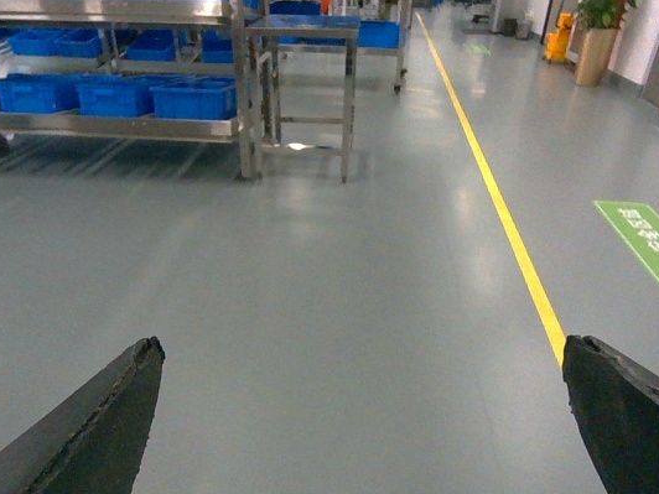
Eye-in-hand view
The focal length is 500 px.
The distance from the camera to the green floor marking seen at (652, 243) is 2.188 metres.
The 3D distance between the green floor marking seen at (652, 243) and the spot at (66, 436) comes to 2.560 metres.
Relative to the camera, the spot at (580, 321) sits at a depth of 1.695 metres.
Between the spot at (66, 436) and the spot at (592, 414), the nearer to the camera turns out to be the spot at (66, 436).
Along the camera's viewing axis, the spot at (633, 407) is 0.081 metres out.
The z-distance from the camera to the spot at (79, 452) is 0.069 metres.
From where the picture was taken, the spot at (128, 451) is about 0.084 metres away.
